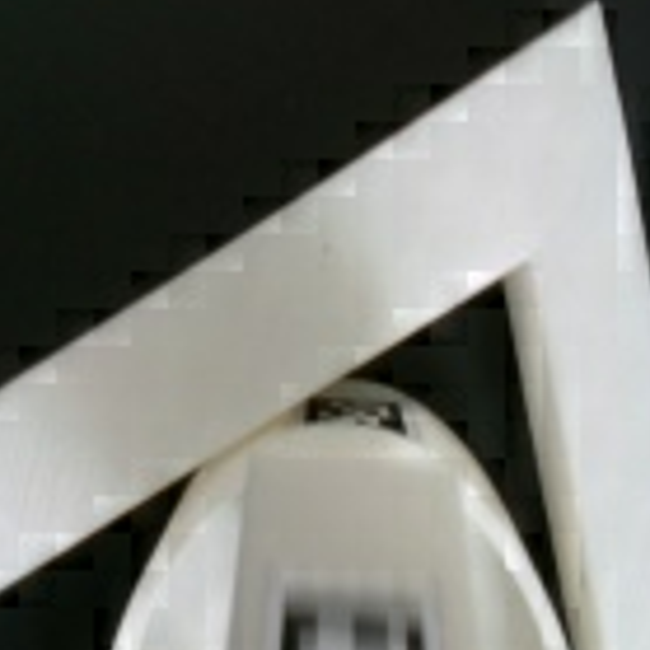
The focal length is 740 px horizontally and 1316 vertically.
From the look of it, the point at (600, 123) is 0.138 m from the camera.
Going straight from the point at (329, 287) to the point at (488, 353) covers 0.047 m.
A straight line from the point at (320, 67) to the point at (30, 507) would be 0.080 m long.
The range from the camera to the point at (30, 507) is 0.143 m.
